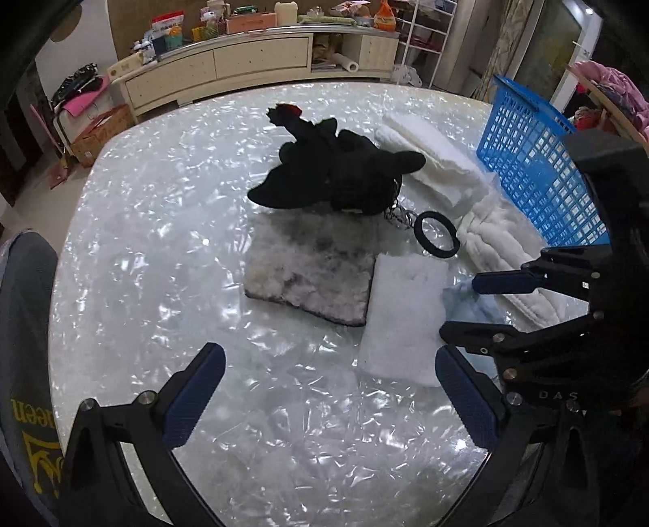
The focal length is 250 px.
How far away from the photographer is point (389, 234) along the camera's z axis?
208 millimetres

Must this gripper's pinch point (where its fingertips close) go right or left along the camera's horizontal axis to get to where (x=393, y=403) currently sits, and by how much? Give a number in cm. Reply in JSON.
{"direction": "right", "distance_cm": 4.5}

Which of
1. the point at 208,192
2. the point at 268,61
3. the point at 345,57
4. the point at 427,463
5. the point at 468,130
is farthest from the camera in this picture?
the point at 345,57

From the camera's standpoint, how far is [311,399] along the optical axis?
14.6 centimetres

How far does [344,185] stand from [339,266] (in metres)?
0.059

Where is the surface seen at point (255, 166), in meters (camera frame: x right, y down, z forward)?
(-0.076, -0.109, 0.236)

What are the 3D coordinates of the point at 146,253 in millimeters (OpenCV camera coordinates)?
(-165, -16, 181)

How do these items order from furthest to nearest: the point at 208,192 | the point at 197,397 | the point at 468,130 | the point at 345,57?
the point at 345,57, the point at 468,130, the point at 208,192, the point at 197,397

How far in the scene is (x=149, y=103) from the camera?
89.7 centimetres

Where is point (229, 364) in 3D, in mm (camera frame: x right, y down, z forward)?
(-67, 64, 151)

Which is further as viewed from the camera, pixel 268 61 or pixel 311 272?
pixel 268 61

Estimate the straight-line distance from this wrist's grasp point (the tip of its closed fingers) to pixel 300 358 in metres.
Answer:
0.040

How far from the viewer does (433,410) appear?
0.146 meters

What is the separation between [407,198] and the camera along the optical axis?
23.1cm

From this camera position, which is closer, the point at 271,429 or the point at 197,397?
the point at 197,397

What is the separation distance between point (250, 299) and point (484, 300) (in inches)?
7.57

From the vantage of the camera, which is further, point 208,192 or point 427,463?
point 208,192

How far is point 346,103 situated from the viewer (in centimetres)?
31.9

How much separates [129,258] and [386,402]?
0.817ft

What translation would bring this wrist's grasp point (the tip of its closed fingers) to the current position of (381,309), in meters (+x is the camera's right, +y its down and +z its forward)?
(0.035, -0.010, 0.027)

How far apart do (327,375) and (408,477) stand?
0.330ft

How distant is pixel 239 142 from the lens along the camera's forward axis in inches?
10.06

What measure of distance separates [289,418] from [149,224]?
0.213m

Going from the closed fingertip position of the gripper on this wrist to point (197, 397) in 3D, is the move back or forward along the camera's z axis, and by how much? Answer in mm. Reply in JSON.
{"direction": "back", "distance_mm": 54}

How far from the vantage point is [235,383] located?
14.6 cm

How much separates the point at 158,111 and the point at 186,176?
148.1 centimetres

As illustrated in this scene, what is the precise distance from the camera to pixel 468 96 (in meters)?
1.451
